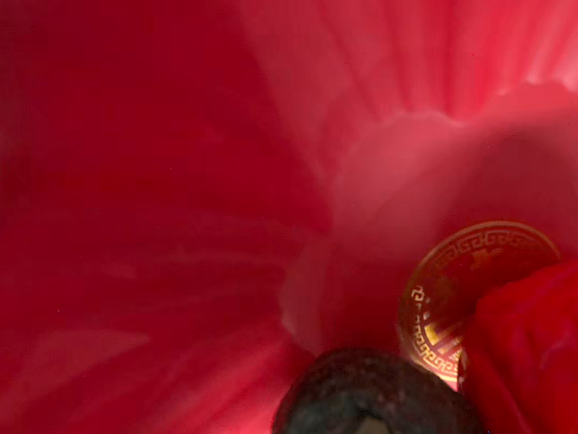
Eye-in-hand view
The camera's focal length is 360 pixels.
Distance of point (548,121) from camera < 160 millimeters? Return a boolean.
true

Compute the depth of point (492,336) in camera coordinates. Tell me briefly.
Close to 81 millimeters.

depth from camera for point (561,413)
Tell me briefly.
63 millimeters.

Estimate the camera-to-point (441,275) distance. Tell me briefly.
102 millimeters, roughly.

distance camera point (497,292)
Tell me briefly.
89 millimeters from the camera.

